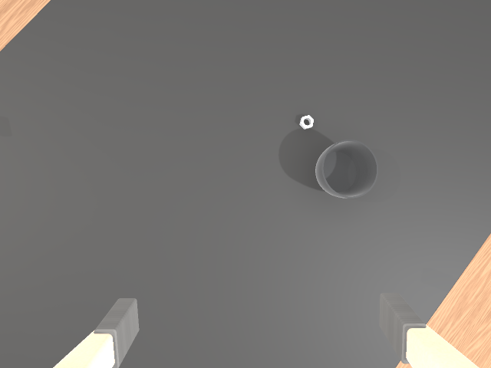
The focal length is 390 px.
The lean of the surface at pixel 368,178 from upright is 5 degrees.
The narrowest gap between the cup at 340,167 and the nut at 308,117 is 30 millimeters.
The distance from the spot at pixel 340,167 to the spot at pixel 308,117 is 64 millimeters.
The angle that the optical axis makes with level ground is 82 degrees.
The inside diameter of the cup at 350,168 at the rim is 55 millimeters.
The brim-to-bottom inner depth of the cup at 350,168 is 38 millimeters.
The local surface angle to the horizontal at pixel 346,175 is 0 degrees.
